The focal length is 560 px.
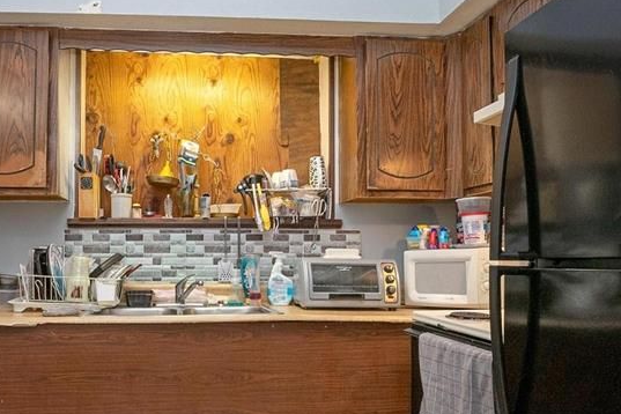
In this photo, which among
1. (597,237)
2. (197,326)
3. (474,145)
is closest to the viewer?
(597,237)

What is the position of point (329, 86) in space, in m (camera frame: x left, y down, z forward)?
(-0.07, -0.62, 3.07)

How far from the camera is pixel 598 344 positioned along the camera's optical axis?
1.08 m

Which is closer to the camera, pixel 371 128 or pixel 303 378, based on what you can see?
pixel 303 378

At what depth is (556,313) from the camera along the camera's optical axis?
1.17 m

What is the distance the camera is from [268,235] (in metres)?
2.86

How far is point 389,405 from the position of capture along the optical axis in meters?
2.14

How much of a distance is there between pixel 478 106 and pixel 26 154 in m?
1.96

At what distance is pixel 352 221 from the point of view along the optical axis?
117 inches

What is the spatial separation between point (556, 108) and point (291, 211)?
1.74 metres

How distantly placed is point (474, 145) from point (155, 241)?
1525 mm

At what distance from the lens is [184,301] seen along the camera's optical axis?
8.31 ft

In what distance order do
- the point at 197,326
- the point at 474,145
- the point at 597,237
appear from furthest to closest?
the point at 474,145 > the point at 197,326 > the point at 597,237

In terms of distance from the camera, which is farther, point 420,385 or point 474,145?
point 474,145

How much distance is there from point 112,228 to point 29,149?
0.57 metres

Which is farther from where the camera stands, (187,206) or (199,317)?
(187,206)

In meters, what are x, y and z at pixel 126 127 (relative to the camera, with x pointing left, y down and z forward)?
(0.96, -0.41, 2.84)

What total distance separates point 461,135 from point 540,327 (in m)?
1.60

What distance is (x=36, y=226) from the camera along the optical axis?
8.37ft

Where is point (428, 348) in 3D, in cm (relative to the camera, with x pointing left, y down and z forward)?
(-39, 48, 194)

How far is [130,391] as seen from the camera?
1.91 m

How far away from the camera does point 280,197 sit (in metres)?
2.83

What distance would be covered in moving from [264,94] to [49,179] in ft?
4.06
